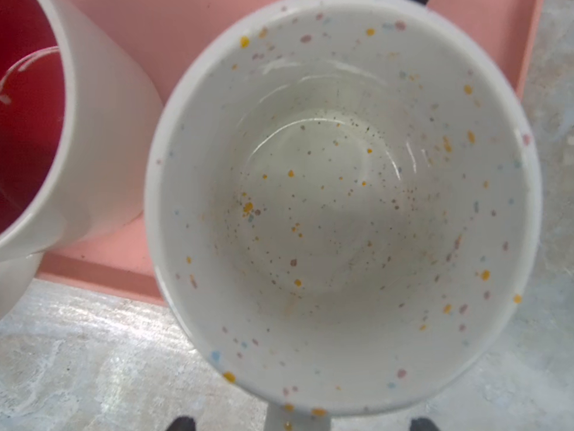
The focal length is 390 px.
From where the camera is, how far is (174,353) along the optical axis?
0.637ft

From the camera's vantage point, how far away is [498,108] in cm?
8.7

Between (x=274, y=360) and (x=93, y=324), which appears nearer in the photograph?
(x=274, y=360)

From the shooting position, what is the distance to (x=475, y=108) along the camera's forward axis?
9.5 cm

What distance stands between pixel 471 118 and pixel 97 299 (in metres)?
0.179

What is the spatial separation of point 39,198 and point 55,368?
0.125 metres

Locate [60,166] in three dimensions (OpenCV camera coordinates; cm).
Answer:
(-5.8, -1.2, 10.6)

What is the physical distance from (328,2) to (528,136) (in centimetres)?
5.3

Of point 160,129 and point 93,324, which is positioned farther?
point 93,324

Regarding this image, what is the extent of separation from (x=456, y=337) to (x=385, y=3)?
75mm

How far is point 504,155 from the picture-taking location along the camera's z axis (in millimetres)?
91

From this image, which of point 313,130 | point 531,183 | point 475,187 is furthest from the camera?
point 313,130

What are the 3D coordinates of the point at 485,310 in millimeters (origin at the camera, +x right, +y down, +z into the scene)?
(48, 21, 92)

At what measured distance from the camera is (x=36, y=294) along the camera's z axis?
19.6 cm

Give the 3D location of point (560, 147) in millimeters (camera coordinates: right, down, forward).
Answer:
(134, -31, 185)

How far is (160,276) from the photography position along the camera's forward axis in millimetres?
92

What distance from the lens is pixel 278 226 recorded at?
181 millimetres

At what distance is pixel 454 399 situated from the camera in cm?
19.2

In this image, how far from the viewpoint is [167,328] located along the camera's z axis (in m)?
0.194

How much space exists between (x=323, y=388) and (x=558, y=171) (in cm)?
16.4

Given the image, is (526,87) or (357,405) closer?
(357,405)

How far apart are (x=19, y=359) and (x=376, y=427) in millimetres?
176

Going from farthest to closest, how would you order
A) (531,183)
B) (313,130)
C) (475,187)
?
1. (313,130)
2. (475,187)
3. (531,183)
